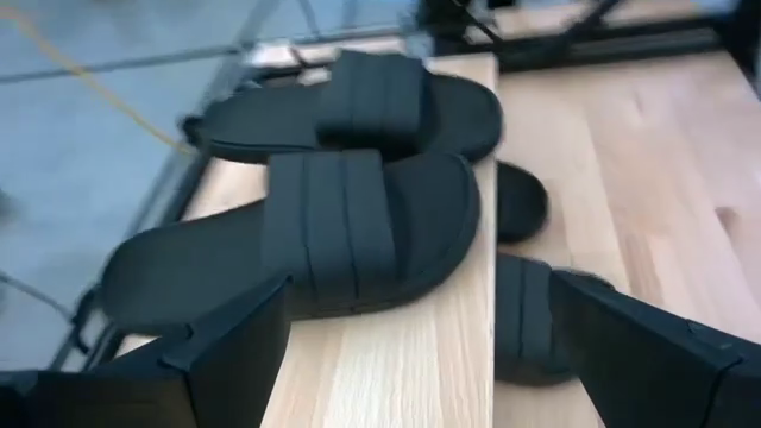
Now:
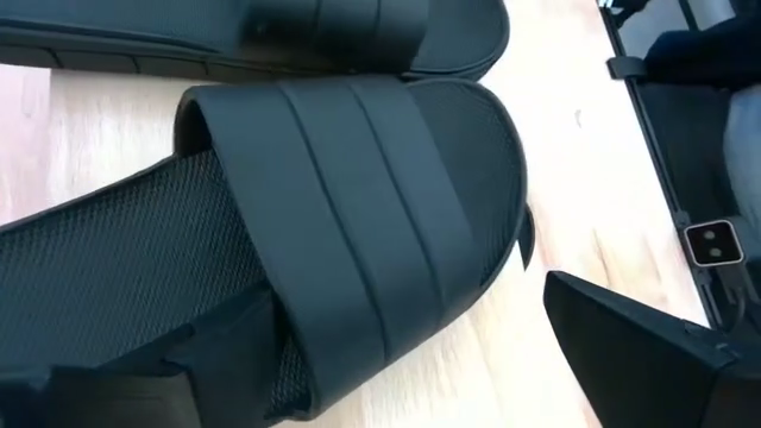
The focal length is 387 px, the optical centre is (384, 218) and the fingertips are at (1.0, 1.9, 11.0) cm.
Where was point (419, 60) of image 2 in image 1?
[434, 145]
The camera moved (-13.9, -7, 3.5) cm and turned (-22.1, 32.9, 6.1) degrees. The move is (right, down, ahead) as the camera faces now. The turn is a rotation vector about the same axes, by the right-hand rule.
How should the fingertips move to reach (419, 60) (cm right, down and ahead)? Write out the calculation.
In image 1: (434, 145)
Lens distortion: small
Corrected for the turn = (434, 145) rotated by (22.1, -32.9, -6.1) degrees = (162, -49)
Disparity in x = 162 - 419 = -257 px
Pixels from centre = 162 - 384 = -222 px
Depth = (focal length * move right - pixels from centre * move ahead) / disparity = (387 * (-13.9) - (-222) * 3.5) / (-257) = (-5379.3 - (-777)) / (-257) = -4602.3 / (-257) = 17.9 cm
Right of the camera = (x - centre x) * depth / focal length = (419 - 384) * 17.9 / 387 = 1.6 cm
Down from the camera = (y - centre y) * depth / focal length = (60 - 218) * 17.9 / 387 = -7.3 cm
Offset = (right, down, depth) - fingertips = (1.6, -7.3, 17.9) - (1.0, 1.9, 11.0) = (0.6, -9.2, 6.9) cm
Between the fingers? no
